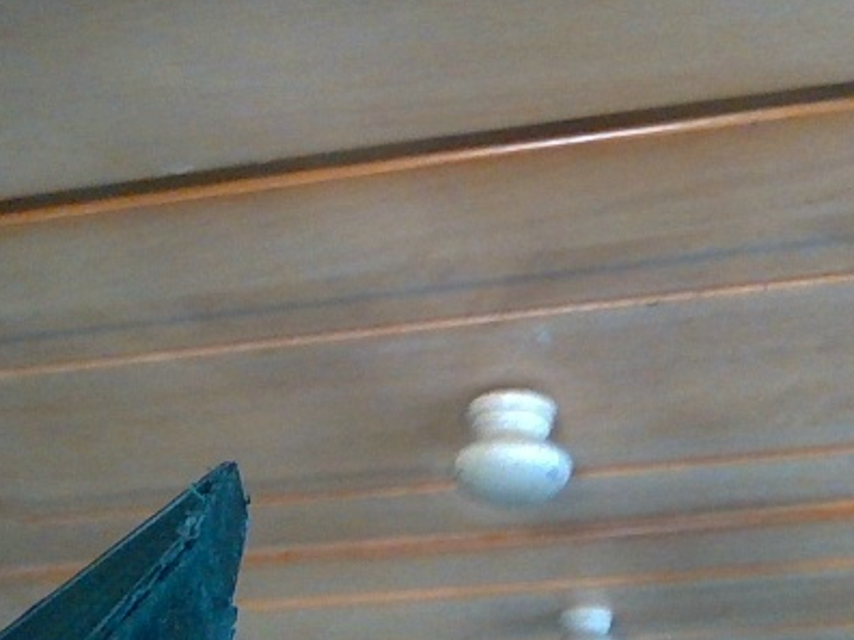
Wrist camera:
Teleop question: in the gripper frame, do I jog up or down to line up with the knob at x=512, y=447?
down
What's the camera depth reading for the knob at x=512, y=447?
173 mm
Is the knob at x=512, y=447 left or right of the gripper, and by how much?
7 mm to the left
